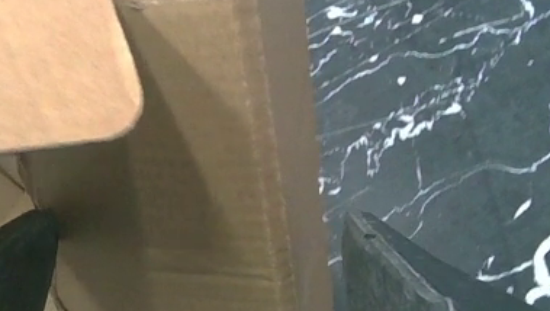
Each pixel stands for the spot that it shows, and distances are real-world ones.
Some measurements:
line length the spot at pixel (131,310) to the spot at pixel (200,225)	34 mm
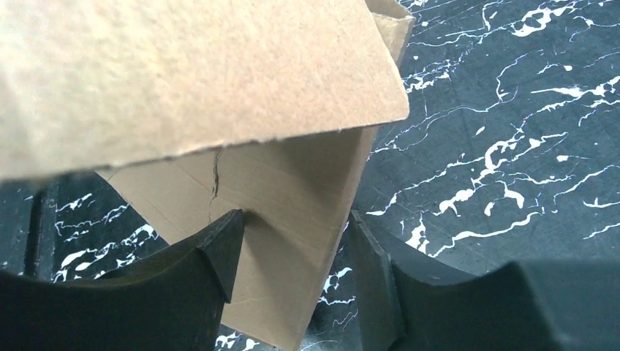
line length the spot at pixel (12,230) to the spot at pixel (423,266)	452 mm
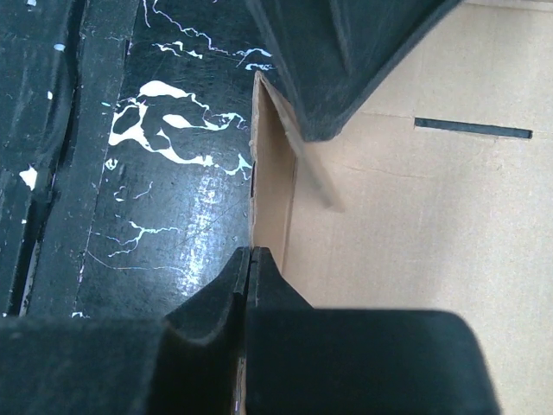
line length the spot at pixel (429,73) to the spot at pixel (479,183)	63 mm
